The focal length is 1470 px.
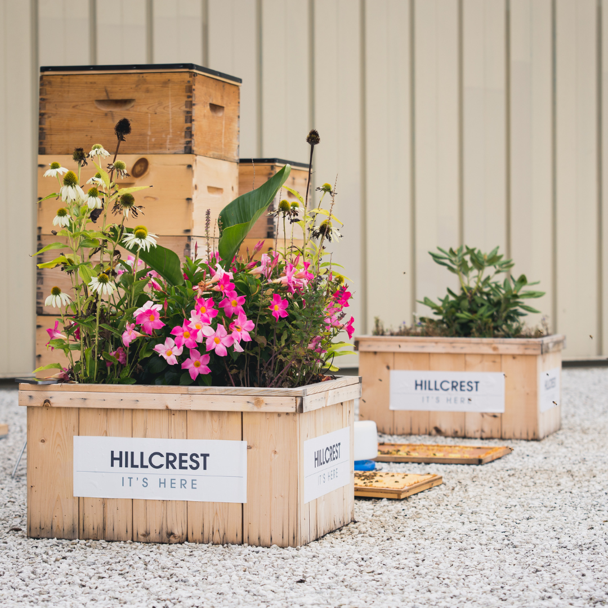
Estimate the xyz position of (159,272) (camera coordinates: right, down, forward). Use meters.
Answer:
(-0.49, -0.10, 4.91)

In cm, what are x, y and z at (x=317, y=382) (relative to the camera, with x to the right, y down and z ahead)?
(5, 27, 504)

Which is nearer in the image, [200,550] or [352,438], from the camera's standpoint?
[200,550]

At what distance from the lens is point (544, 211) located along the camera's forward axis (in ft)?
53.9

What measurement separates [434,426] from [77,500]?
4.44 m

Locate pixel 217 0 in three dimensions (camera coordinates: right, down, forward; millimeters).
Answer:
(-872, -3039, 14703)

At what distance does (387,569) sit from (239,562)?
0.43 m

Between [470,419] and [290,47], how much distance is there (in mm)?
7166

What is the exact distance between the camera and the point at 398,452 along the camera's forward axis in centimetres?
777

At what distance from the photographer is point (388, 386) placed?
9.09 metres

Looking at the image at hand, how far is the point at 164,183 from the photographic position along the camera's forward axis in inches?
243

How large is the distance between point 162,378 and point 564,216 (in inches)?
483

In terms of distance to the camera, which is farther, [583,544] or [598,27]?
[598,27]

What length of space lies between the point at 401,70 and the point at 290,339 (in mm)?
11138

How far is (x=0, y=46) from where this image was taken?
1382 cm

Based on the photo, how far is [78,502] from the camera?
4770 mm

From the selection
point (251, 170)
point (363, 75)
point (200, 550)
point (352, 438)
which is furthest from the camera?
point (363, 75)

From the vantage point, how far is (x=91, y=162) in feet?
21.9

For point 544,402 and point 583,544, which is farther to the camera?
point 544,402

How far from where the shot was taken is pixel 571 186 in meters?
16.7

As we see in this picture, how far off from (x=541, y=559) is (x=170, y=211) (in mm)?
2432

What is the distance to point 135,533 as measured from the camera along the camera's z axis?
15.4ft

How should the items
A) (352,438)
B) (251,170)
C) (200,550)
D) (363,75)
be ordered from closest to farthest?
1. (200,550)
2. (352,438)
3. (251,170)
4. (363,75)
